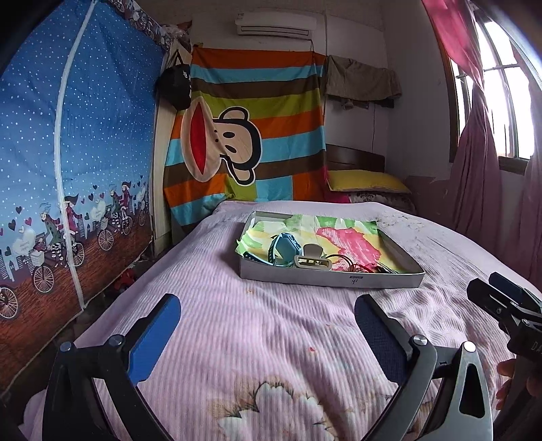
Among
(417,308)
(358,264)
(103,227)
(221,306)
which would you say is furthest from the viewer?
(103,227)

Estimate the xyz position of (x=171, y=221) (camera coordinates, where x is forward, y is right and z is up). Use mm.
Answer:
(1503, -753, 118)

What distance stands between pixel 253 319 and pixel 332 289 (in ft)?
0.51

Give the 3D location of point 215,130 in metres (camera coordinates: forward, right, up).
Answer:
(1.409, -0.396, 0.809)

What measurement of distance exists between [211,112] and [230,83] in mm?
361

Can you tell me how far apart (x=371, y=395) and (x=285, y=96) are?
1.96 m

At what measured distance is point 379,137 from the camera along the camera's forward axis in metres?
1.67

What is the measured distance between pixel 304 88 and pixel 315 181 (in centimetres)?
91.7

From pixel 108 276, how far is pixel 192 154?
39.63 inches

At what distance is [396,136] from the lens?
154.2 centimetres

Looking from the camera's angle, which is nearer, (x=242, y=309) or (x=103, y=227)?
(x=242, y=309)

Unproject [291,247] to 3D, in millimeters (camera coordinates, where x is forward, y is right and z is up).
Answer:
(350, 39, -18)

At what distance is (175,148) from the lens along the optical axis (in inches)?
52.35

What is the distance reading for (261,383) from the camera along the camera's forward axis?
0.463 ft

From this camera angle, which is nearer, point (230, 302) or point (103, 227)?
point (230, 302)

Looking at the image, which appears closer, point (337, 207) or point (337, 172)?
point (337, 207)

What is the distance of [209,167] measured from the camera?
1363 millimetres

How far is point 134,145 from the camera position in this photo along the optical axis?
0.83 metres

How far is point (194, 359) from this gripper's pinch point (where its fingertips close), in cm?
9.4

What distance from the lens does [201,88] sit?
131.6cm

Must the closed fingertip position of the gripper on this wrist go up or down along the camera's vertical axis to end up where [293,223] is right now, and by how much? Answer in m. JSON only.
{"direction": "up", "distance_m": 0.067}

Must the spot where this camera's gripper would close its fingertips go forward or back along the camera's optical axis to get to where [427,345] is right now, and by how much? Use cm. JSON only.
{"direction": "back", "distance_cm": 7.4}

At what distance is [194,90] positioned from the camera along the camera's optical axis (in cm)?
128.8

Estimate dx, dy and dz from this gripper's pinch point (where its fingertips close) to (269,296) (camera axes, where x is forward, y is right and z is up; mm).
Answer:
(141, 2, -45)

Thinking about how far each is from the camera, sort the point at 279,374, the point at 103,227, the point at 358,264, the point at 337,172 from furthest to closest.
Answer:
1. the point at 337,172
2. the point at 103,227
3. the point at 358,264
4. the point at 279,374

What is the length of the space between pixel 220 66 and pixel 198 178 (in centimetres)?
108.7

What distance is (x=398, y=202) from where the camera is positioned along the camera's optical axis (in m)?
1.33
